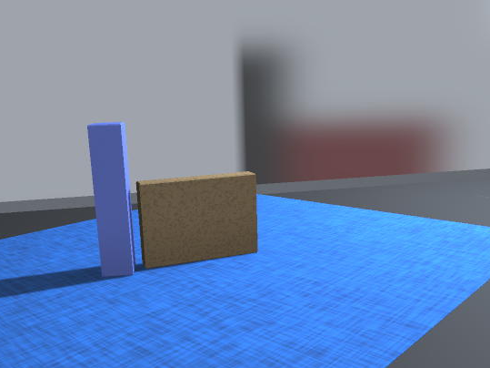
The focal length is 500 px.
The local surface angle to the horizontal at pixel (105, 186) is 90°.
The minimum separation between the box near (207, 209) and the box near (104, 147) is 0.2 in.
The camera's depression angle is 10°.
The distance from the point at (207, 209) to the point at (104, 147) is 3.4 in.
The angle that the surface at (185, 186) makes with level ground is 90°.
